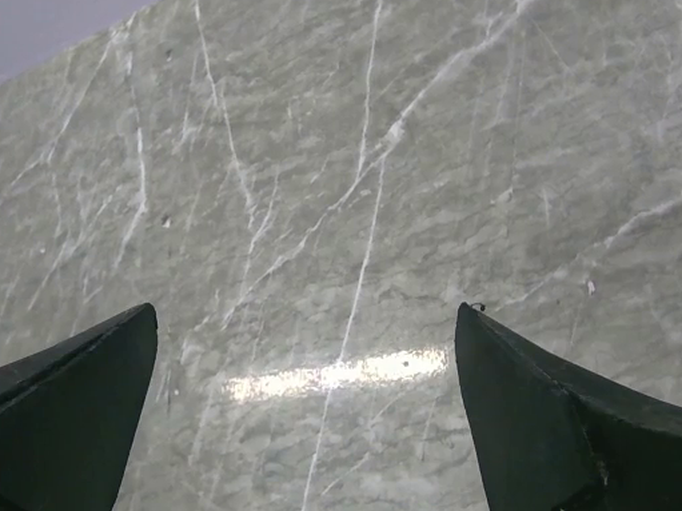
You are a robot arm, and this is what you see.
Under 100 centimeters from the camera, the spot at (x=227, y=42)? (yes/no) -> yes
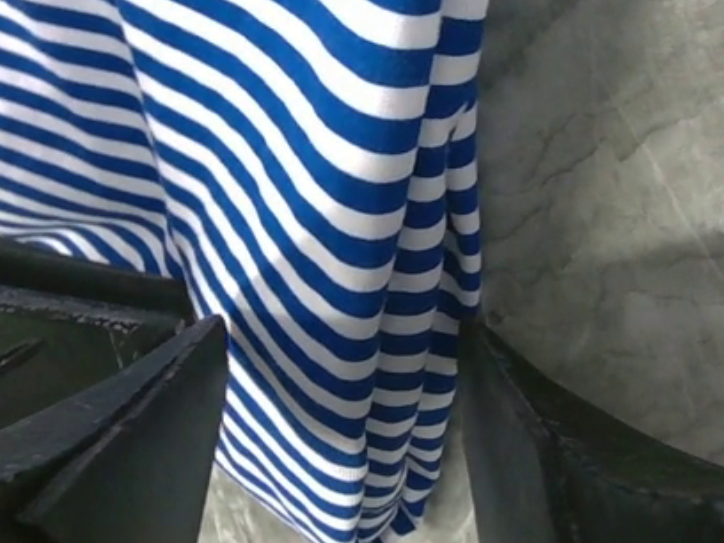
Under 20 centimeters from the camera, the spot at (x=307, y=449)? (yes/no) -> yes
